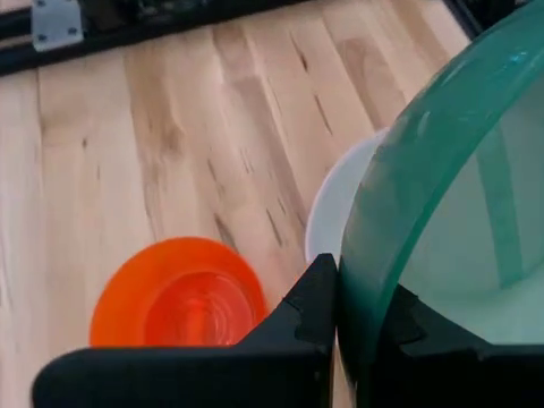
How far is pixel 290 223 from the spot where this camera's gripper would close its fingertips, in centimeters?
20.6

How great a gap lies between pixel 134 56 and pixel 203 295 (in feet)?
0.91

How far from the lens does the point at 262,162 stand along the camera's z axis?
34.1 centimetres

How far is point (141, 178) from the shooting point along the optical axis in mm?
349

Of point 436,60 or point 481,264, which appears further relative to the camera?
point 436,60

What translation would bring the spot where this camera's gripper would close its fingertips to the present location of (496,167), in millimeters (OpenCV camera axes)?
(56, -33, 10)

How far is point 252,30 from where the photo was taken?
41.2cm

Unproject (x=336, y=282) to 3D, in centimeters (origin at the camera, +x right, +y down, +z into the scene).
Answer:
(1.5, 1.8, 8.3)

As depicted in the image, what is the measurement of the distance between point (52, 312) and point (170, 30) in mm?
306

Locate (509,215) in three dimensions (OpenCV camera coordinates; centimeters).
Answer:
(8.6, 0.4, 12.5)

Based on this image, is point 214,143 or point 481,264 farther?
point 214,143

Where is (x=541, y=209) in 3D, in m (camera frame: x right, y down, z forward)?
(0.099, 0.002, 0.125)

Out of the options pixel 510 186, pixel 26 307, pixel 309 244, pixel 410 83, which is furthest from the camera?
pixel 410 83

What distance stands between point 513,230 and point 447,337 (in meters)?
0.09

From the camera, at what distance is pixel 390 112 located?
1.140ft

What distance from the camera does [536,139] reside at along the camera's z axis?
11.6 centimetres

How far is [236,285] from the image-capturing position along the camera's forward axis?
296mm

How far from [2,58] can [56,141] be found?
0.398 ft

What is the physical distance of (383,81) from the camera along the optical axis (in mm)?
364

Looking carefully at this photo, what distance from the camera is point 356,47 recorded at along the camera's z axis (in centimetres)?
38.6

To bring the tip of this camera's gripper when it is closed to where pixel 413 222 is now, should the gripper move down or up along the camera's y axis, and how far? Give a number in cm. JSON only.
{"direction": "up", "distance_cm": 1.7}

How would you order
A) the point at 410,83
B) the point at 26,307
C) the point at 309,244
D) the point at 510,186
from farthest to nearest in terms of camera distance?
the point at 410,83 > the point at 26,307 > the point at 309,244 > the point at 510,186

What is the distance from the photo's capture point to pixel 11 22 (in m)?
0.43

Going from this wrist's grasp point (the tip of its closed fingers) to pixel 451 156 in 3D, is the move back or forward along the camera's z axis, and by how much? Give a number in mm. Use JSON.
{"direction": "back", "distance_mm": 49}

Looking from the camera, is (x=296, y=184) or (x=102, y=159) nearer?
(x=296, y=184)

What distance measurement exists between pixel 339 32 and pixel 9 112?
35.3cm

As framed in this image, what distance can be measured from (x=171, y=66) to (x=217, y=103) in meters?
0.07
